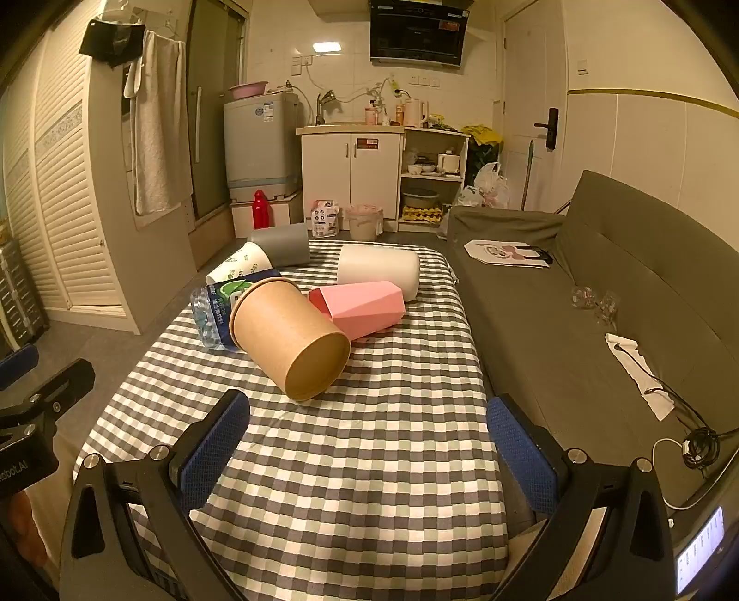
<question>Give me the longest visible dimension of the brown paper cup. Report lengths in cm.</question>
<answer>11.6</answer>
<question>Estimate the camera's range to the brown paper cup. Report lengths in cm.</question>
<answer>22.3</answer>
